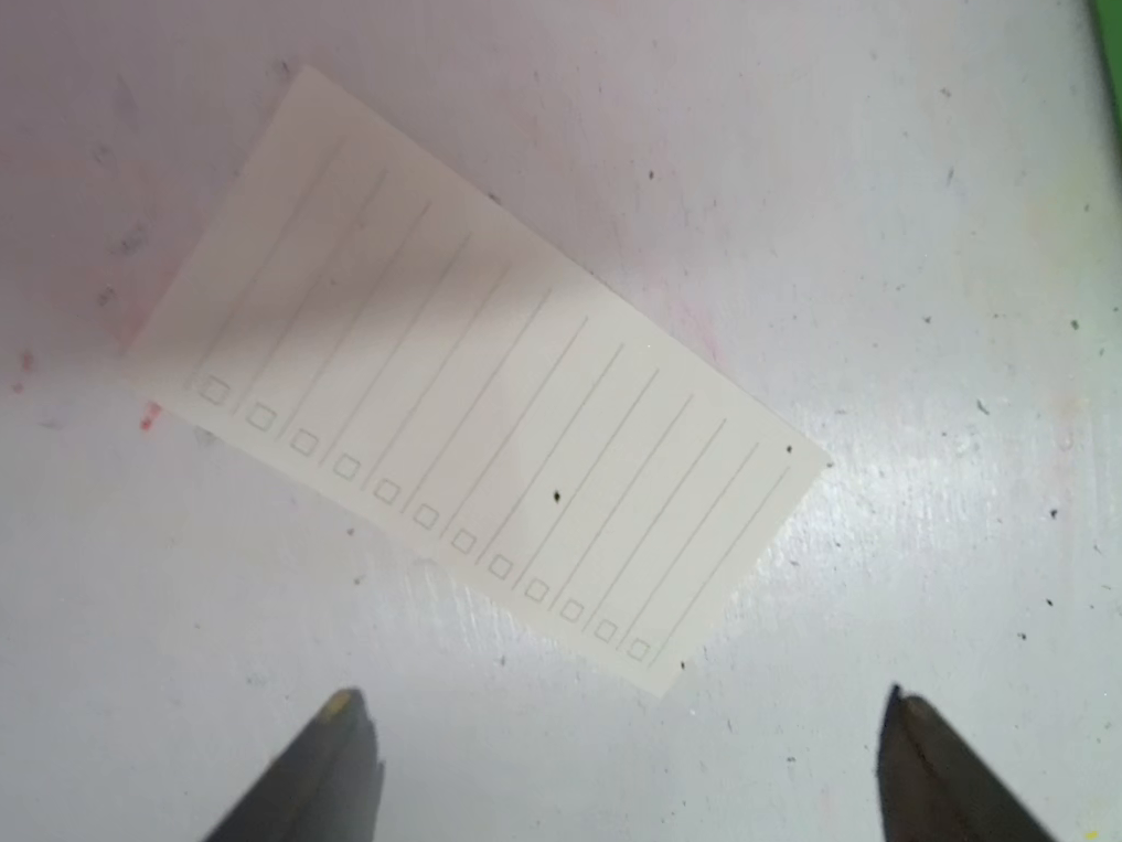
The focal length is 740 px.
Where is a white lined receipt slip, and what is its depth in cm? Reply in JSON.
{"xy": [376, 334], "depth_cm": 15.5}
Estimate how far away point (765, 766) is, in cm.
19.2
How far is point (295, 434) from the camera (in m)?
0.16
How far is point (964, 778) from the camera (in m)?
0.08
